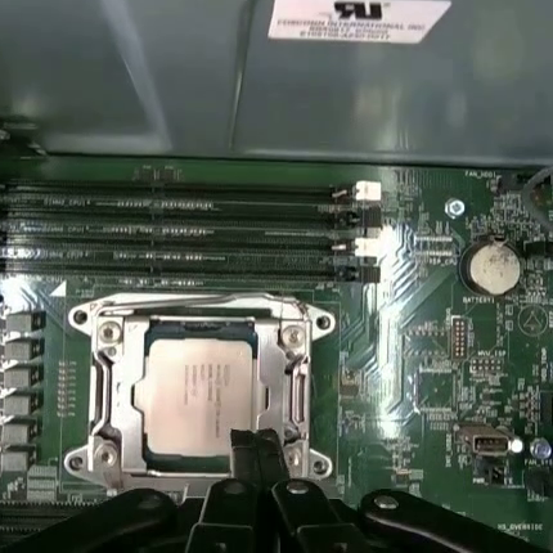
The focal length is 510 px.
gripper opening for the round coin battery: 2.4 cm.
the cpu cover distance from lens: 19.2 cm.
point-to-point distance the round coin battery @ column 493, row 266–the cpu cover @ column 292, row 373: 8.8 cm.
